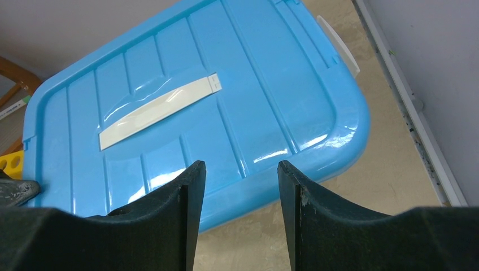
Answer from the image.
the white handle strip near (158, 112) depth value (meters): 0.226
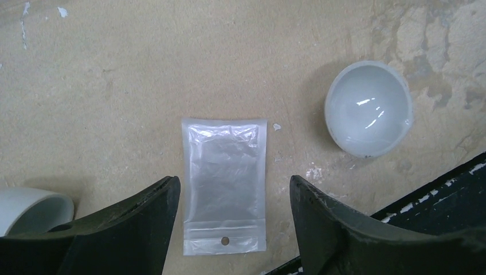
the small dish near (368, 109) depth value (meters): 0.184
